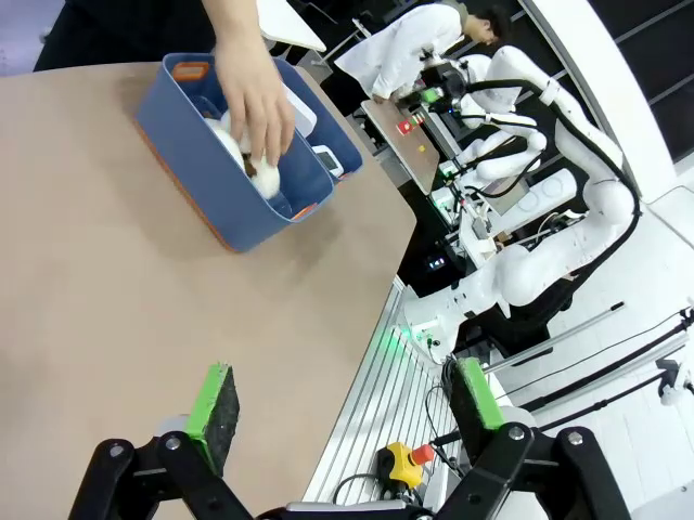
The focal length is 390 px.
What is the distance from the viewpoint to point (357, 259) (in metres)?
0.742

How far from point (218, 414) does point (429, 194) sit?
6.446 ft

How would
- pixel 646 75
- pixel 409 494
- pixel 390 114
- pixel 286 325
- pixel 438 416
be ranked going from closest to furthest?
pixel 286 325
pixel 409 494
pixel 438 416
pixel 390 114
pixel 646 75

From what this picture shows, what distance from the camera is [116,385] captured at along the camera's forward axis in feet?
0.944

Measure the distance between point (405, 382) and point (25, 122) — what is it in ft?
3.058

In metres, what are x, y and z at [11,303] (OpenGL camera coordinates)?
(-0.274, -0.031, -0.236)

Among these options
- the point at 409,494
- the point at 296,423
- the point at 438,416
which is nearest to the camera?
the point at 296,423

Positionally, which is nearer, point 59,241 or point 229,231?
point 59,241

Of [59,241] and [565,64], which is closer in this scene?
[59,241]

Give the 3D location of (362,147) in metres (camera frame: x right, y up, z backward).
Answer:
(0.044, 0.328, -1.060)

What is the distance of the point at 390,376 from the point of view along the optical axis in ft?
3.002

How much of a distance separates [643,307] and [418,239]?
1817mm

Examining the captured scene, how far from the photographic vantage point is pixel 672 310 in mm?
2014

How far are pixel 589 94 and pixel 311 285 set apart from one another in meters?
3.986

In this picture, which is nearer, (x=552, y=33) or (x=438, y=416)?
(x=438, y=416)

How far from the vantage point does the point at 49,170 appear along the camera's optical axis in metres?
0.312

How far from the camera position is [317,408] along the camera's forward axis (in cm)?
46.8

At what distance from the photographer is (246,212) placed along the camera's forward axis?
439 millimetres

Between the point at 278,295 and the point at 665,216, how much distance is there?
12.463ft

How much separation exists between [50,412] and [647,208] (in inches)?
171.62

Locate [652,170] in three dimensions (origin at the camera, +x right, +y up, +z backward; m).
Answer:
(3.069, 0.957, -3.021)

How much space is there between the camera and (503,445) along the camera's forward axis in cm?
8.8

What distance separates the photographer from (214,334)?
0.403m
